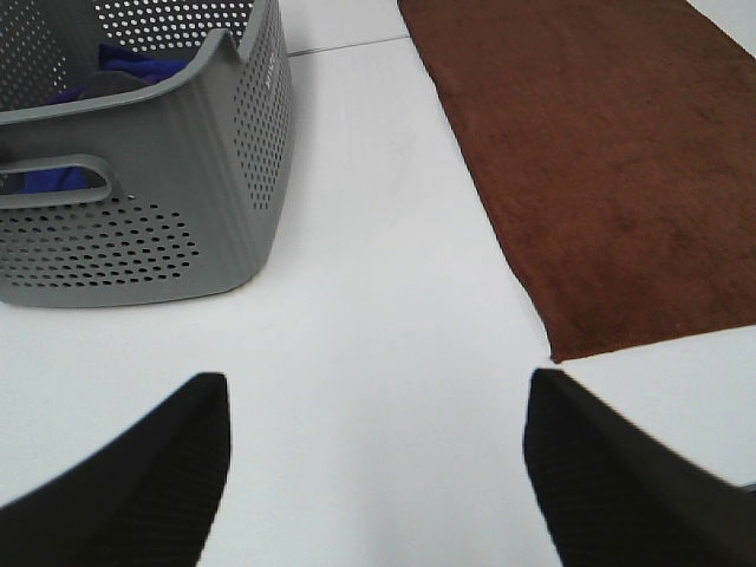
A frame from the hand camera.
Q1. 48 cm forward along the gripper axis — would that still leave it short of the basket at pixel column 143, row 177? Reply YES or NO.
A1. NO

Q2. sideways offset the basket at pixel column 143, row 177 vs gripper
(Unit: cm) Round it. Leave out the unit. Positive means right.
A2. -14

